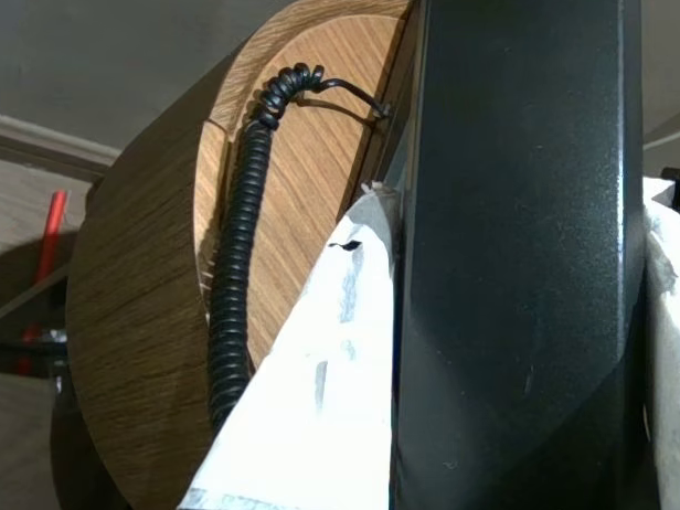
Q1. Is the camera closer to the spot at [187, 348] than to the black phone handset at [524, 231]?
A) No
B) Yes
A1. A)

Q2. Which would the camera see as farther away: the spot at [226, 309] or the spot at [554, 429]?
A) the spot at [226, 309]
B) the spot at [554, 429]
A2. A)

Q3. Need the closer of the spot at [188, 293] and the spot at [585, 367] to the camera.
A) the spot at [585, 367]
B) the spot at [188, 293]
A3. A)

